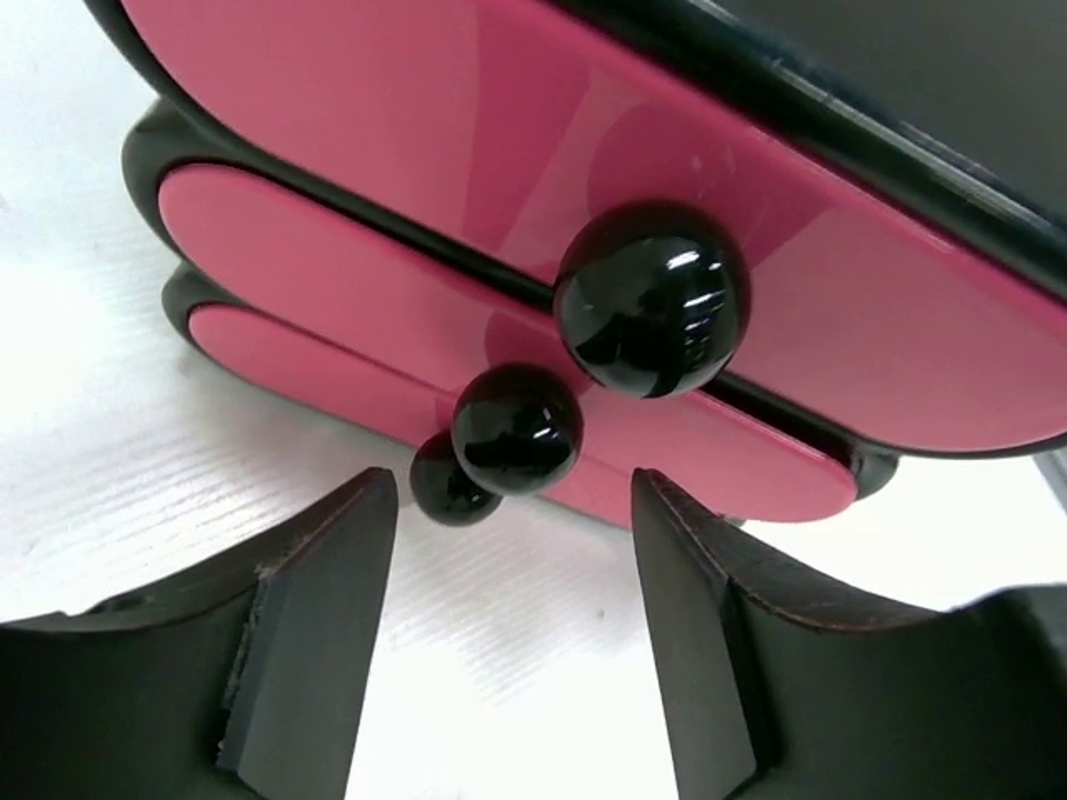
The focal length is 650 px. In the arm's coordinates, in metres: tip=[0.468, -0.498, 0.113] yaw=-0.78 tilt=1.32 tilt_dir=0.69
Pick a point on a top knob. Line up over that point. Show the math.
Top knob: pixel (652, 300)
Where the gripper would land: (512, 480)
Error right in the image ≈ -0.004 m
Error up in the image ≈ 0.006 m
Image right, in the arm's axes = (cos(yaw), sin(yaw)) = (cos(-0.78), sin(-0.78)) = (0.711, -0.703)
Image up, in the arm's axes = (-sin(yaw), cos(yaw)) = (0.703, 0.711)
Move = error right × image right + error up × image up = -0.004 × (0.711, -0.703) + 0.006 × (0.703, 0.711) = (0.001, 0.007) m
New position = tip + move = (0.468, -0.498) + (0.001, 0.007) = (0.469, -0.491) m
Length of the move = √(0.001² + 0.007²) = 0.007 m
Lined up to begin with (within 0.02 m)? 0.007 < 0.02, so yes
